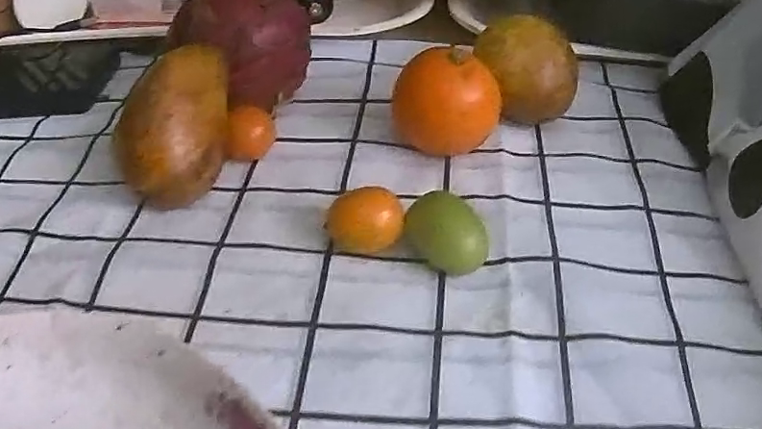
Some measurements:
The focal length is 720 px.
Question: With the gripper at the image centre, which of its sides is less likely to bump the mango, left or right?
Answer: Right.

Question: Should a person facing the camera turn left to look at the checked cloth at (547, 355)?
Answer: Yes.

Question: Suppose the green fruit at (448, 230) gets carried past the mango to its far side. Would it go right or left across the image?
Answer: Left.

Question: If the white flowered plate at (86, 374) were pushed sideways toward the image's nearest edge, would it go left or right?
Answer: Left.

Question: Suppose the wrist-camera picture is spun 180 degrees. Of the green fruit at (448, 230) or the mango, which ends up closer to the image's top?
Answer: The green fruit.

